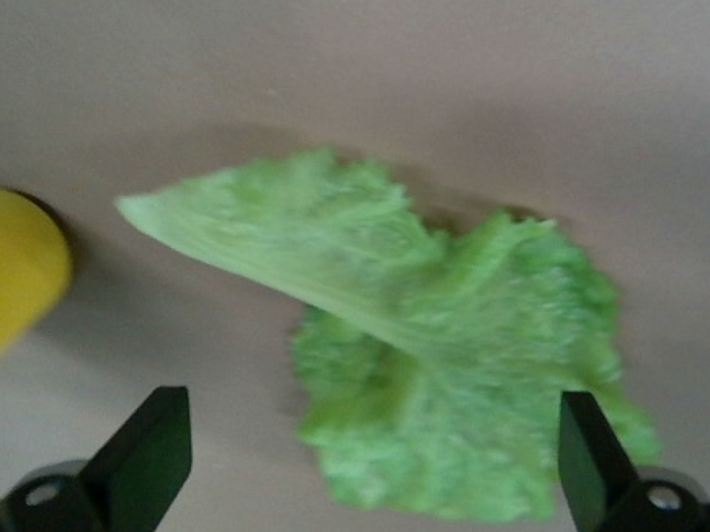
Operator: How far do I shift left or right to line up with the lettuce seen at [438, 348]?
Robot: right: 1.6 cm
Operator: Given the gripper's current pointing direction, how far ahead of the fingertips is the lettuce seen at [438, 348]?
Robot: approx. 1.9 cm
